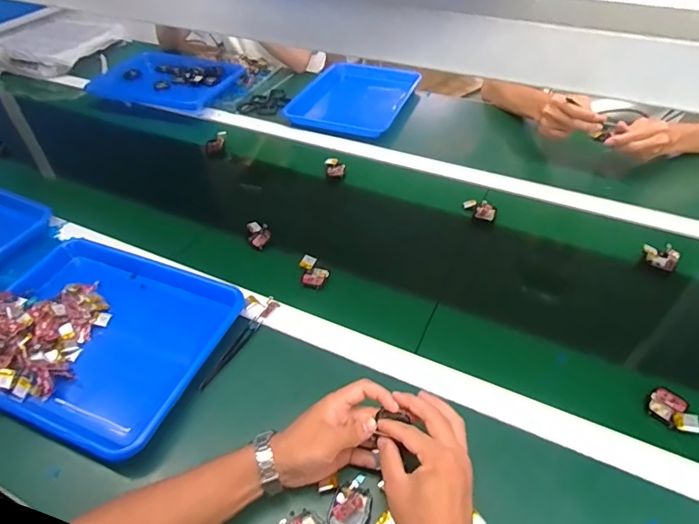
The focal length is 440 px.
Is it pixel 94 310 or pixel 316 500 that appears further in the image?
pixel 94 310

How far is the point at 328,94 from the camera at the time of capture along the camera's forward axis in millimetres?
1138

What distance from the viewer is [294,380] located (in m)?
0.629

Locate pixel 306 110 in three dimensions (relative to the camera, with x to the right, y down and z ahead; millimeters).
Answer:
(-103, -363, 1057)

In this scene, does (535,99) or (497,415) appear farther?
(535,99)

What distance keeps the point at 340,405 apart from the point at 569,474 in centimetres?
25.3

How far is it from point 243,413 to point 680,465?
0.511m

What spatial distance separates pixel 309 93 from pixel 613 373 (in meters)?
0.849

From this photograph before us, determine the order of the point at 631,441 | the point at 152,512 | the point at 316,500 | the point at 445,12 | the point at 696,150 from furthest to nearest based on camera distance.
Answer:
the point at 696,150 → the point at 631,441 → the point at 316,500 → the point at 152,512 → the point at 445,12

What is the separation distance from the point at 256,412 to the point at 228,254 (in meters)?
0.247

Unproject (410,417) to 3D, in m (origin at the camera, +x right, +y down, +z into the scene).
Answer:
(0.061, 0.156, 0.443)

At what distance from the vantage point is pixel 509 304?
1.180m

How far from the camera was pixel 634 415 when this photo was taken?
1.669 feet

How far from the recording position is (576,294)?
1.136 metres

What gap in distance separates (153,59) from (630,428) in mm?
1291

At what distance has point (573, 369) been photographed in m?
0.541

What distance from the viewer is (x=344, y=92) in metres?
1.158

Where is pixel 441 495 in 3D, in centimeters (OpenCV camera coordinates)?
(7.6, 19.3, 36.5)

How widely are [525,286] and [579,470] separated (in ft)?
2.467

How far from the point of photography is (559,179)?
2.954 feet

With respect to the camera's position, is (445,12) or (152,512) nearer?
(445,12)

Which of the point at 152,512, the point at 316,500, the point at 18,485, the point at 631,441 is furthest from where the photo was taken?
the point at 18,485

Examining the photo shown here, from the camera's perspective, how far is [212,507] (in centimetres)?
41.0
